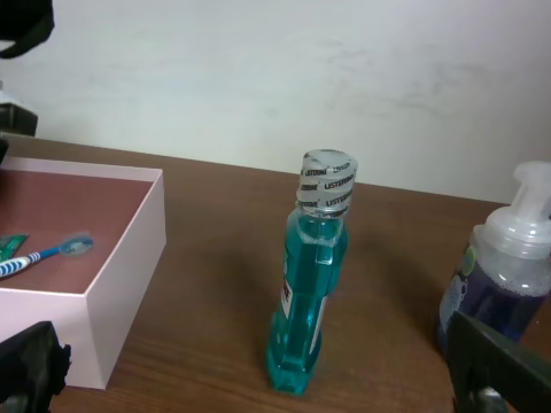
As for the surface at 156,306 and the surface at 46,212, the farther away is the surface at 46,212.
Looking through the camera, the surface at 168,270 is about 38.3 cm away.
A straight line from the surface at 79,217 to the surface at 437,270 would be 40.9 cm long.
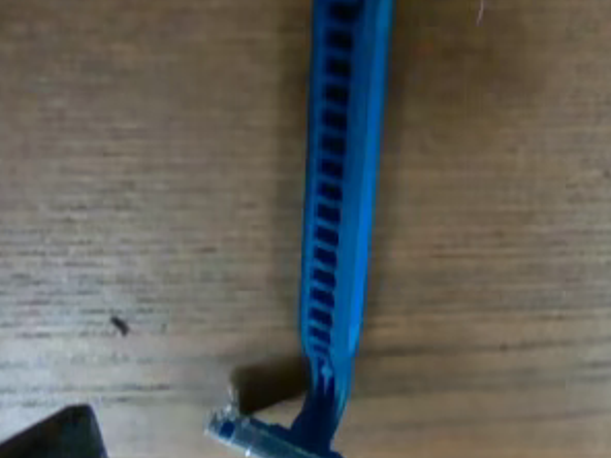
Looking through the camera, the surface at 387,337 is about 14.3 cm away.
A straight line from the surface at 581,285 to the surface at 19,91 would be 11.1 cm long.
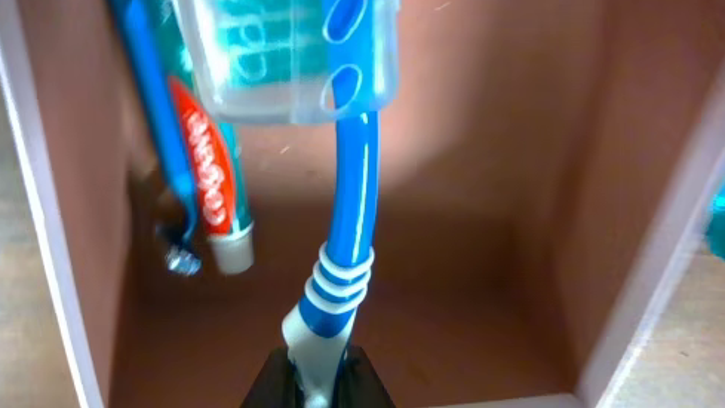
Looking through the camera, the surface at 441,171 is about 23.7 cm away.
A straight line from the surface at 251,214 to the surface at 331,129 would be 5.5 cm long.
